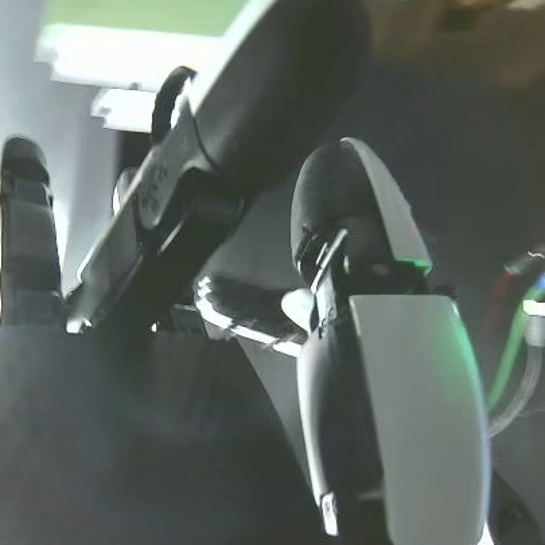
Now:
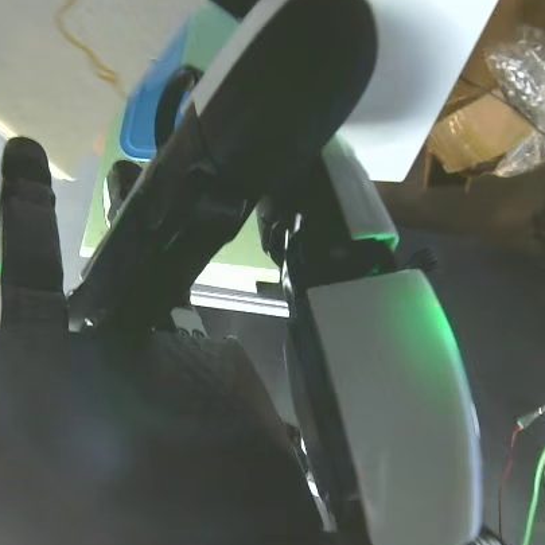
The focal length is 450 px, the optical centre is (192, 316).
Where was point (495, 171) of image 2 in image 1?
[515, 2]
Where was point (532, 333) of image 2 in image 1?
[535, 183]
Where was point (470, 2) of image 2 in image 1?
out of view
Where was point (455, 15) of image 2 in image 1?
out of view
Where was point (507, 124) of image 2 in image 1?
out of view
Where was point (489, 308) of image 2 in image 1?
[494, 157]
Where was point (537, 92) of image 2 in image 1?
out of view
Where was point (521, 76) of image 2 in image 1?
out of view
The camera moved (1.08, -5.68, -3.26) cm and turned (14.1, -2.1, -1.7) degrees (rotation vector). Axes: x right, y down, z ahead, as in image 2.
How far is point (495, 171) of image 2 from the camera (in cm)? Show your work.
In image 1: (515, 2)
Lens distortion: too large to triangulate
Depth by eye ≈ 94.0 cm
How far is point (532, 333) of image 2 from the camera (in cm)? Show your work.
In image 1: (535, 183)
Lens distortion: too large to triangulate
Depth by eye ≈ 83.9 cm
